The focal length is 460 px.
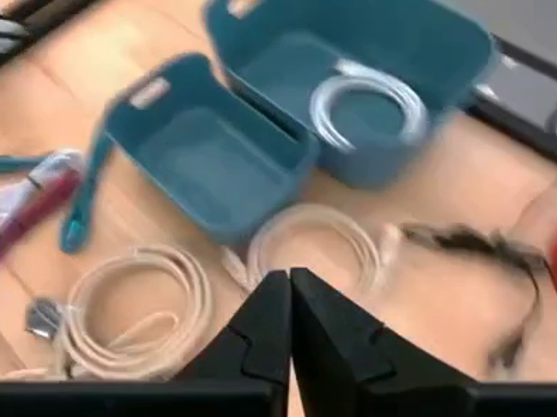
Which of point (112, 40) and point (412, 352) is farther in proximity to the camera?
point (112, 40)

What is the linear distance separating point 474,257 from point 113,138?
15.46 inches

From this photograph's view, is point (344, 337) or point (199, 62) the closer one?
point (344, 337)

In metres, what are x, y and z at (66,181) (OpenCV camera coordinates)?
(-0.243, -0.031, 0.503)

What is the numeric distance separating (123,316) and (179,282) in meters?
0.07

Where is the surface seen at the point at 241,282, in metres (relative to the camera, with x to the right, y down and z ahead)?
(-0.037, 0.073, 0.451)

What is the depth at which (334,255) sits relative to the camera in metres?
0.48

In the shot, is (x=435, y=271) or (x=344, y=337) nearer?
(x=344, y=337)

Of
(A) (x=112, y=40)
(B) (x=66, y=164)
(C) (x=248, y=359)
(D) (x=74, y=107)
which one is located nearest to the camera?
(C) (x=248, y=359)

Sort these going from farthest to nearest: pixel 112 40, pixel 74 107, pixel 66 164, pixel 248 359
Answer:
pixel 112 40, pixel 74 107, pixel 66 164, pixel 248 359

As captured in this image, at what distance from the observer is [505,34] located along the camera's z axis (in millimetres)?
1878

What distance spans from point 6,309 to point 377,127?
45.6 cm

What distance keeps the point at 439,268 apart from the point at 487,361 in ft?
0.31

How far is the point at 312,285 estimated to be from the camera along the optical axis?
95 millimetres

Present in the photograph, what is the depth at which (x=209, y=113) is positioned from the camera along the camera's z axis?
0.56 m

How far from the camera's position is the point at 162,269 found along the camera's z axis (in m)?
0.47

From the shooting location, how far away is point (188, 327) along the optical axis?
41.7cm

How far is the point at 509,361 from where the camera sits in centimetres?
43.0

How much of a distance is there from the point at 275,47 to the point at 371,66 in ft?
0.42

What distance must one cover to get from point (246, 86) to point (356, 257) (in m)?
0.22

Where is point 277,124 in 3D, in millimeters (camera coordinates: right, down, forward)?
(-3, -91, 497)

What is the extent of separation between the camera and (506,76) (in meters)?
1.77

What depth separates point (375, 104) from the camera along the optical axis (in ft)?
1.86
